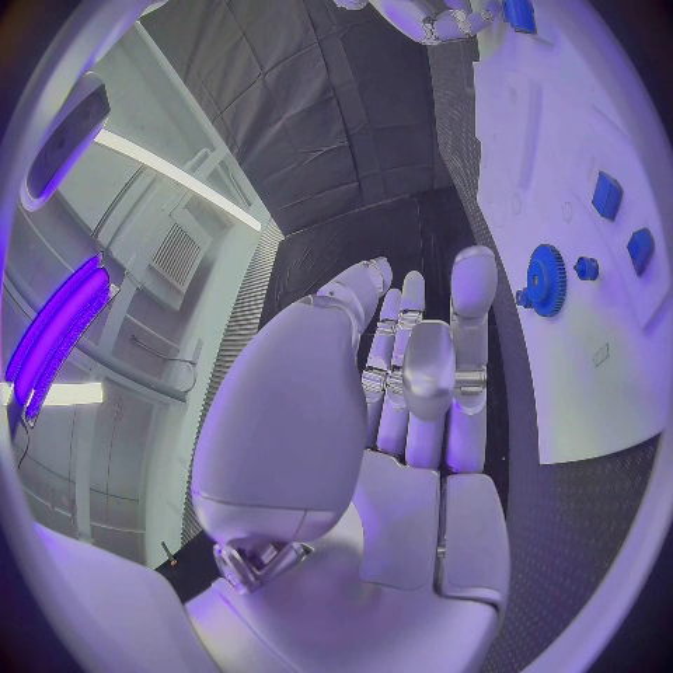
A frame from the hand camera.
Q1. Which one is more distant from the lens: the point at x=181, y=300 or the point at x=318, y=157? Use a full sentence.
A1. Between the point at x=181, y=300 and the point at x=318, y=157, the one lying at greater depth is the point at x=181, y=300.

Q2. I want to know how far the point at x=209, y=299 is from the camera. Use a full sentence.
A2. The distance between the lens and the point at x=209, y=299 is 1696 mm.

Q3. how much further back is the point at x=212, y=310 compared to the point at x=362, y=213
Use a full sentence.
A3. The extra depth of the point at x=212, y=310 over the point at x=362, y=213 is 526 mm.

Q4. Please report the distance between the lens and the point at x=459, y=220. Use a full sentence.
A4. The camera's distance to the point at x=459, y=220 comes out to 806 mm.

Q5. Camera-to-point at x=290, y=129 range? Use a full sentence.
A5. The distance between the lens and the point at x=290, y=129 is 875 mm.

